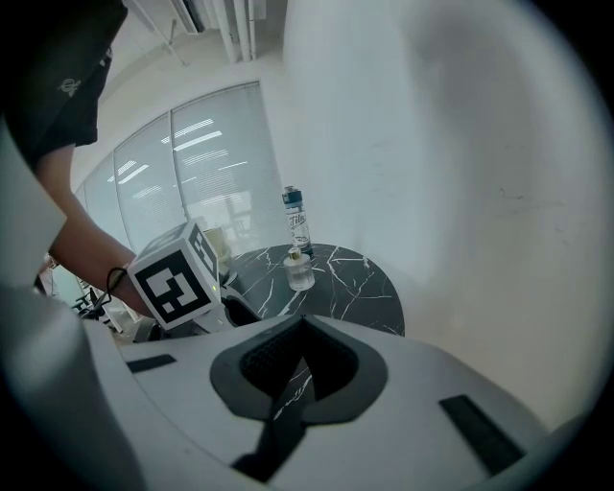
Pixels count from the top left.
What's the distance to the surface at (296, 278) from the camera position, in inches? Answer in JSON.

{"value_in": 13.0}

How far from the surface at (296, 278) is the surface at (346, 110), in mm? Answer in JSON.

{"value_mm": 633}

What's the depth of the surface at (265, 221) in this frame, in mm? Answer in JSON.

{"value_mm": 1484}

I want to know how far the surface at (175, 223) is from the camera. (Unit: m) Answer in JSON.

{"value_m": 1.300}

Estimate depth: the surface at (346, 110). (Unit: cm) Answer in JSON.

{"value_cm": 43.8}

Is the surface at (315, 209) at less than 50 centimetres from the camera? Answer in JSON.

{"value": false}

